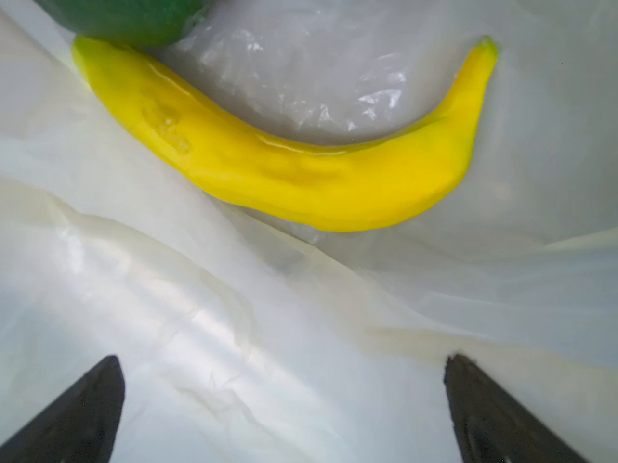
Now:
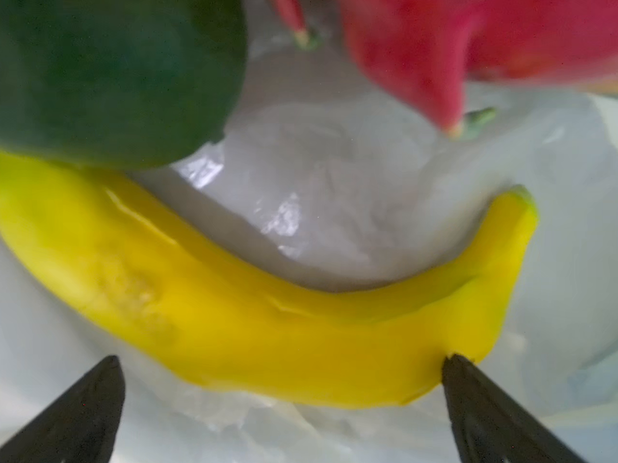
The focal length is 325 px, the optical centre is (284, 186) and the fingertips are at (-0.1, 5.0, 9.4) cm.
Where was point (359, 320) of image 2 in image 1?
[330, 153]
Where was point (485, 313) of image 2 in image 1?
[451, 147]
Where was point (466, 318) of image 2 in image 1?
[430, 151]
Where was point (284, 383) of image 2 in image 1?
[272, 197]
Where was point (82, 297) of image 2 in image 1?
[134, 122]
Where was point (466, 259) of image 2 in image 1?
[441, 106]
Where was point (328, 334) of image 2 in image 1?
[303, 161]
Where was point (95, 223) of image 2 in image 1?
[140, 78]
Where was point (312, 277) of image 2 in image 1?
[314, 140]
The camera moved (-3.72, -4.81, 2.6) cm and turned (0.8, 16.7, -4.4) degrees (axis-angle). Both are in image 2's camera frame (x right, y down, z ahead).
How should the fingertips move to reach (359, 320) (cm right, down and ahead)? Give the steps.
Same point in image 1: (330, 153)
Lens distortion: small
Corrected for the turn = (330, 153) rotated by (-0.8, -16.7, 4.4) degrees = (237, 158)
Shift in y = 158 − 320 = -162 px
Pixels from centre = 158 − 186 = -28 px
Depth = (focal length × move down − pixels from centre × move ahead) / shift = (325 × (-4.81) − (-28) × 2.6) / (-162) = (-1563.25 − (-72.8)) / (-162) = -1490.45 / (-162) = 9.2 cm
Right of the camera ≈ 2.1 cm
Down from the camera ≈ 3.6 cm
Offset = (right, down, depth) − fingertips = (2.1, 3.6, 9.2) − (-0.1, 5.0, 9.4) = (2.2, -1.4, -0.2) cm
Between the fingers? maybe
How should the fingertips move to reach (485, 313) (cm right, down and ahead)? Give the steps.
Same point in image 1: (451, 147)
Lens distortion: small
Corrected for the turn = (451, 147) rotated by (-0.8, -16.7, 4.4) degrees = (346, 163)
Shift in y = 163 − 313 = -150 px
Pixels from centre = 163 − 186 = -23 px
Depth = (focal length × move down − pixels from centre × move ahead) / shift = (325 × (-4.81) − (-23) × 2.6) / (-150) = (-1563.25 − (-59.8)) / (-150) = -1503.45 / (-150) = 10.0 cm
Right of the camera ≈ 6.2 cm
Down from the camera ≈ 3.7 cm
Offset = (right, down, depth) − fingertips = (6.2, 3.7, 10.0) − (-0.1, 5.0, 9.4) = (6.3, -1.3, 0.6) cm
Between the fingers? no
